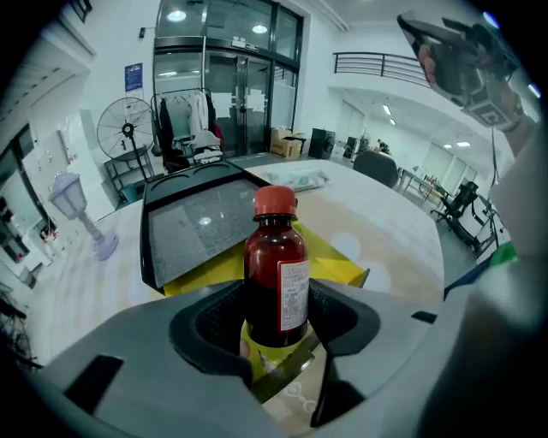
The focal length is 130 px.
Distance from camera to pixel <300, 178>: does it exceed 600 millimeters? nope
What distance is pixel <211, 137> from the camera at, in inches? around 77.3 inches
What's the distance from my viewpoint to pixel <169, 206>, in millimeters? around 202 millimeters
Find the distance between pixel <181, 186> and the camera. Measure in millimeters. around 222 millimeters
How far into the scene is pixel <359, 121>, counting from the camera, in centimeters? around 561.8 centimeters
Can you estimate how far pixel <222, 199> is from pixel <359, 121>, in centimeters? around 919.1 centimeters
